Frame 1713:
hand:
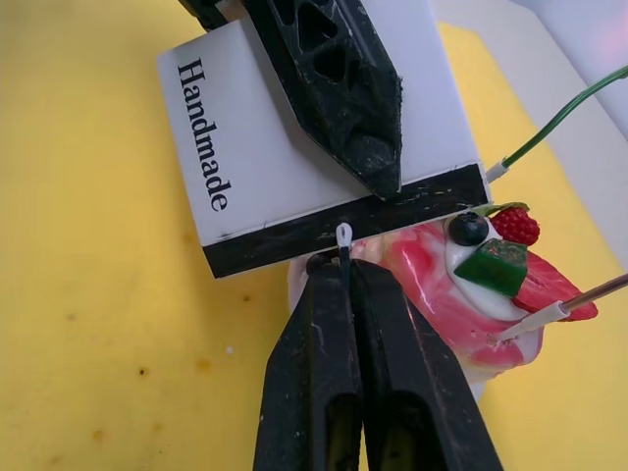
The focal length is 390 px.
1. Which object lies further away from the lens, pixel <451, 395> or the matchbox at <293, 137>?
The matchbox at <293, 137>.
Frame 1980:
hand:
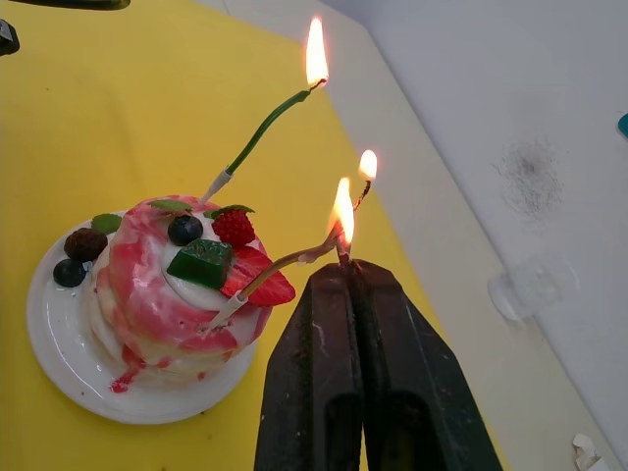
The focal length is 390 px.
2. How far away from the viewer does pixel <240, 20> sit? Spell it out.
Forty-seven centimetres.
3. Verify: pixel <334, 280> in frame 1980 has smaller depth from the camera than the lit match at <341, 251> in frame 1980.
Yes.
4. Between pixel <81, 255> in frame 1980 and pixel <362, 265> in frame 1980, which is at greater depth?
Pixel <81, 255> in frame 1980.
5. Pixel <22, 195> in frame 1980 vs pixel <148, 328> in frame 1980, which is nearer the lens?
Pixel <148, 328> in frame 1980.
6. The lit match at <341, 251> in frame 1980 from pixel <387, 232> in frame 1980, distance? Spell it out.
Thirty-two centimetres.
